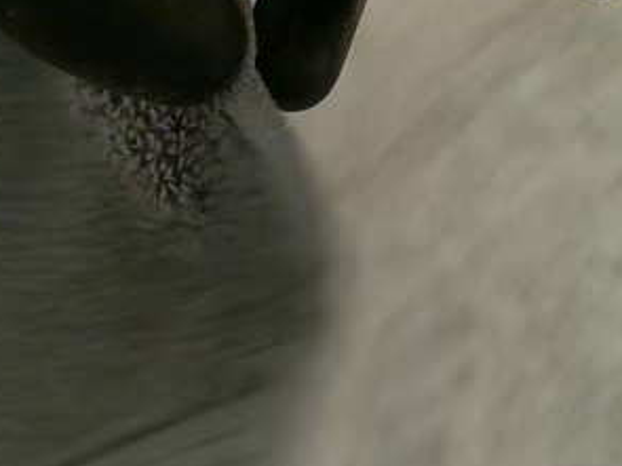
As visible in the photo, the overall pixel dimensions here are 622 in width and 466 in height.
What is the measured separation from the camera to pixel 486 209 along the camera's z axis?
1.990 feet

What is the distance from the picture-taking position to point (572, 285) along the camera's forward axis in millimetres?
581

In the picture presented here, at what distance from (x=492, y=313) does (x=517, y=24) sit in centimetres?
22.7

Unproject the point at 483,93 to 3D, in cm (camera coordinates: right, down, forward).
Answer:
(13.1, -10.6, 63.2)

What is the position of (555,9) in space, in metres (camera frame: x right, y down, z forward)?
(0.189, -0.173, 0.642)

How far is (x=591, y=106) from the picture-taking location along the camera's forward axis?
615 millimetres

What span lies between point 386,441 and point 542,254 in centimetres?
16.8

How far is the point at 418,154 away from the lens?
2.059 feet

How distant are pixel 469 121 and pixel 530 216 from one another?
0.09m

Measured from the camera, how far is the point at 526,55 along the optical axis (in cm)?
63.5

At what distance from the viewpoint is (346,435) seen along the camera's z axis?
0.58 meters

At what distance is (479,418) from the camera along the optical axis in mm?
568

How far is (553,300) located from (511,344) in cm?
4.2

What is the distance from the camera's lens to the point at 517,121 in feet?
2.04

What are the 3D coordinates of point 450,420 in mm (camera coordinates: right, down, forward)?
(92, 124, 571)

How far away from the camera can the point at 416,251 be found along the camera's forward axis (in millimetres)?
607
